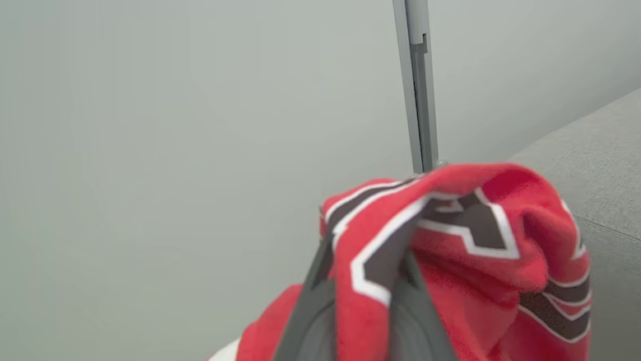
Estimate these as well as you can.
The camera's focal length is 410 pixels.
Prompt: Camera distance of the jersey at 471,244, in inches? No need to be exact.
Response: 3in

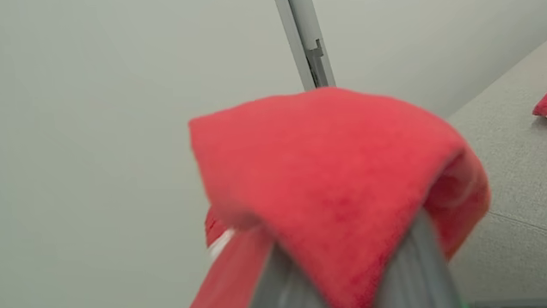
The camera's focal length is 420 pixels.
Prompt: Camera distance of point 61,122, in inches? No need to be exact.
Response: 23in

